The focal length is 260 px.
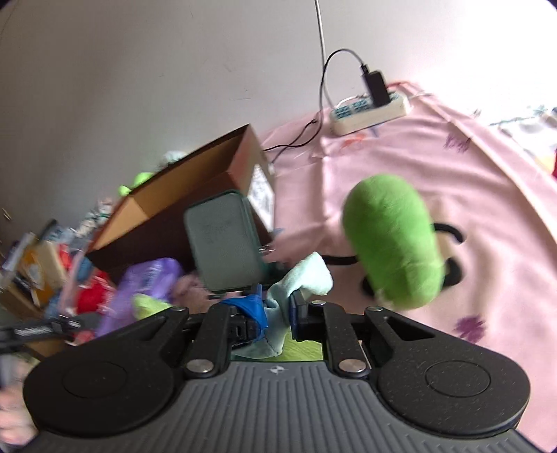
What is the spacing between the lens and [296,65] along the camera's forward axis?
582 millimetres

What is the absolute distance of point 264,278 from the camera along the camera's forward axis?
206 mm

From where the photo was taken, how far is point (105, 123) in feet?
2.213

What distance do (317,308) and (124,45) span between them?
2.789ft

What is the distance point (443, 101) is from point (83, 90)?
3.401 ft

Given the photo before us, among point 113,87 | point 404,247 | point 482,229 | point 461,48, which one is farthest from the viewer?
point 113,87

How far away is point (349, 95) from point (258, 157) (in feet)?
1.338

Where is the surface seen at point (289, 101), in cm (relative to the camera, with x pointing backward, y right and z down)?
(-65.1, 2.8, -34.5)

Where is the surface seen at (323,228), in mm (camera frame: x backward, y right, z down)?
(-300, 52, 1)

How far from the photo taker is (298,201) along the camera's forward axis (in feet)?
1.234

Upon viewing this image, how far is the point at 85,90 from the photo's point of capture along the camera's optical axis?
0.587 metres

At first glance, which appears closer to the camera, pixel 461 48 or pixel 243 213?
pixel 243 213

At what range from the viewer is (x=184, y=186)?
500 millimetres

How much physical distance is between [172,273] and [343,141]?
1.193 ft

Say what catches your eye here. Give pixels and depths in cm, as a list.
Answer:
- pale green cloth (299, 282): 13.2 cm

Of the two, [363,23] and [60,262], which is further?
[60,262]

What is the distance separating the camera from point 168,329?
2.81 inches

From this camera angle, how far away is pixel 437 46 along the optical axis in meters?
0.487
